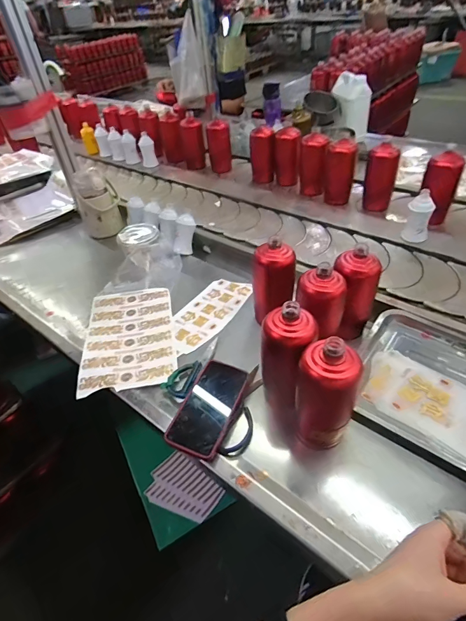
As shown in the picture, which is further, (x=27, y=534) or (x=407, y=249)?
(x=27, y=534)

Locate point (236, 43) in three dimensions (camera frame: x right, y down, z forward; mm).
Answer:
(13, -1018, 1354)

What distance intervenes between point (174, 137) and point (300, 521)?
1.417 meters

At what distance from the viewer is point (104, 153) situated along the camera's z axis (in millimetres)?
1532

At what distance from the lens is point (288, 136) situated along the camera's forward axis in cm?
111.4

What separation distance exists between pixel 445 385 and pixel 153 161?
4.135 feet

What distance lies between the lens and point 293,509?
480 millimetres

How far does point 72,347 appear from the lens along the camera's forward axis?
2.390 ft

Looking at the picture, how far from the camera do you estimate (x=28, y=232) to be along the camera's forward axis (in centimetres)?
114.7

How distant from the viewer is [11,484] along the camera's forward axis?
100.1cm

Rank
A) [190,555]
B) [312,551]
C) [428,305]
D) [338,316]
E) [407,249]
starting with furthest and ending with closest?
1. [190,555]
2. [407,249]
3. [428,305]
4. [338,316]
5. [312,551]

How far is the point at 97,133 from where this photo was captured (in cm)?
149.8

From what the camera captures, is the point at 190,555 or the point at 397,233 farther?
the point at 190,555

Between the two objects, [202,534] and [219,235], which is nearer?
[219,235]

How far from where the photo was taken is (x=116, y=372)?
2.196 ft

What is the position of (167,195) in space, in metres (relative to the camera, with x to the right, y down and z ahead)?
(-0.228, -0.402, 1.243)

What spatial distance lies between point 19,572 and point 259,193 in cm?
132.6

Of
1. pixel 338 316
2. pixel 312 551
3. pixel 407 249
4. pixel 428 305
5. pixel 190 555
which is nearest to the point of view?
pixel 312 551

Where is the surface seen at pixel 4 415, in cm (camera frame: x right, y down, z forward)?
(-57.4, 26.4, 89.4)

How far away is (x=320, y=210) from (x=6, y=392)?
0.996m

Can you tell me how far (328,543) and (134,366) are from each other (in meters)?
0.431

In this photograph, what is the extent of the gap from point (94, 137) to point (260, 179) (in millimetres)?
795

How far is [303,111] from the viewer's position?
51.48 inches
